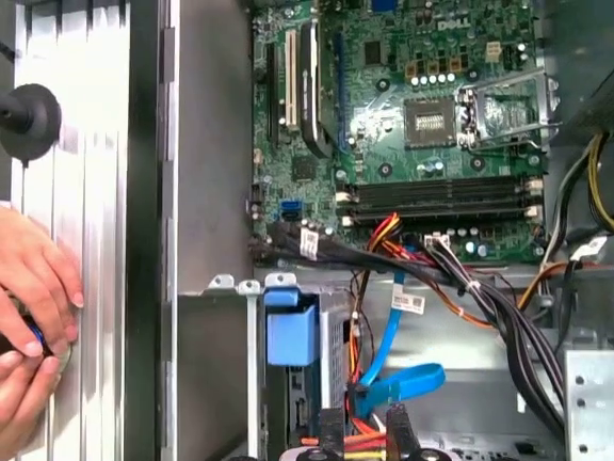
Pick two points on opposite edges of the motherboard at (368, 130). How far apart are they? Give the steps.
True size: about 24.1 cm
Edge pixels: (254, 130), (541, 132)
Apparent size = sqrt((541 - 254)^2 + (132 - 130)^2) = 287 px
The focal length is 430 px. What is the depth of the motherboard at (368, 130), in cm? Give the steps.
Depth = focal length * true size / apparent size = 430 * 24.1 / 287 = 36.1 cm
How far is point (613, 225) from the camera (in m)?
0.293
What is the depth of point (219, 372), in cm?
31.1
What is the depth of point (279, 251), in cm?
31.0
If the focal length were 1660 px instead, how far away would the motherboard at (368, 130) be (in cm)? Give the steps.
Depth = focal length * true size / apparent size = 1660 * 24.1 / 287 = 139.4 cm
